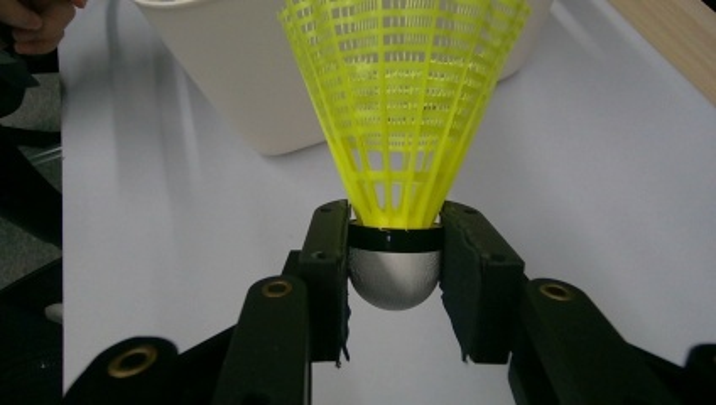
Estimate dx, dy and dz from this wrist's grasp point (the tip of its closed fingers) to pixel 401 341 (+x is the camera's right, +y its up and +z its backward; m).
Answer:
(0.019, -0.081, -0.118)

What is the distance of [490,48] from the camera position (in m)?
0.081

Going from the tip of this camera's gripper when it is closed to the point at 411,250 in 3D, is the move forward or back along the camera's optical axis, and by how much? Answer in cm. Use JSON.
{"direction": "back", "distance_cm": 2.3}

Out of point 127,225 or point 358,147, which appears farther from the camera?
point 127,225

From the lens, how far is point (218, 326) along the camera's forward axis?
9.74 inches

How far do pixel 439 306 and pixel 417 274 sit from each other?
0.526 ft

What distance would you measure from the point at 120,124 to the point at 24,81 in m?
0.111

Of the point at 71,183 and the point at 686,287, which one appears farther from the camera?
the point at 71,183

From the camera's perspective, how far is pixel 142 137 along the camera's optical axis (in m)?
0.322

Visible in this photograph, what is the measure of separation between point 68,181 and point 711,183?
495 millimetres

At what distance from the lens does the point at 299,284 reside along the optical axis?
0.071 metres

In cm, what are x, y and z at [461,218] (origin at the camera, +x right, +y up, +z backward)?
(2.6, -0.4, -9.1)

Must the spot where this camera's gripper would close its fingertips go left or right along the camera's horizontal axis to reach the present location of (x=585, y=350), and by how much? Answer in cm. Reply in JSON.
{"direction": "right", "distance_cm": 2.5}

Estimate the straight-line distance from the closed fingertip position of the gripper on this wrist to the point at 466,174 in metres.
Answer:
0.179

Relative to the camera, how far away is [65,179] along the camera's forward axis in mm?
312

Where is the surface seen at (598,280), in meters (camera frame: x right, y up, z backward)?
(0.155, -0.051, -0.234)

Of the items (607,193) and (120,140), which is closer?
(607,193)

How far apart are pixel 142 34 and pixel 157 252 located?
0.802ft

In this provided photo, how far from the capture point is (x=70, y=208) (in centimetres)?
30.0

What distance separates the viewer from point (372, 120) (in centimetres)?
8.4

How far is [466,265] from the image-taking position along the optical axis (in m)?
0.079

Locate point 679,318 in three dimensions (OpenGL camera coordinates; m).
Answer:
(0.195, -0.070, -0.221)

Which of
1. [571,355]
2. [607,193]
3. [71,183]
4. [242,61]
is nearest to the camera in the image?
[571,355]

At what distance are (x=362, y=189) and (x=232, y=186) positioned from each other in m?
0.226

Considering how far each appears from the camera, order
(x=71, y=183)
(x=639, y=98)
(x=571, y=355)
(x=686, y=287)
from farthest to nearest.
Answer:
1. (x=71, y=183)
2. (x=639, y=98)
3. (x=686, y=287)
4. (x=571, y=355)

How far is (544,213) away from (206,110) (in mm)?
289

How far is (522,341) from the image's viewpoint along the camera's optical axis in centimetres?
7.0
